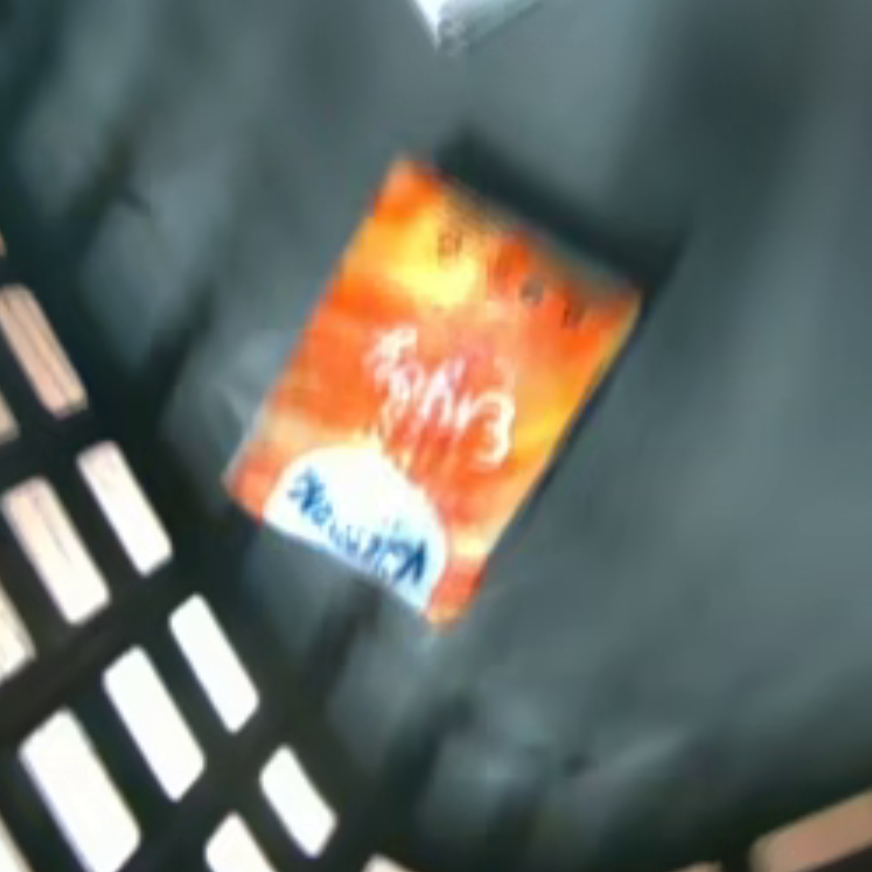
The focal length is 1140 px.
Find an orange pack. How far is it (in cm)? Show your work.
Pixel: (467, 327)
Opposite edges: (333, 555), (522, 231)
Span in pixels = sqrt((522 - 333)^2 + (555 - 231)^2) = 375 px
Actual span ≈ 6.9 cm
Distance from the camera = focal length * actual span / span in pixels = 1140 * 6.9 / 375 = 21.0 cm
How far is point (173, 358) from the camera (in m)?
0.243
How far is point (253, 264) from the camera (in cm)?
24.1
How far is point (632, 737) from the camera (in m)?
0.235
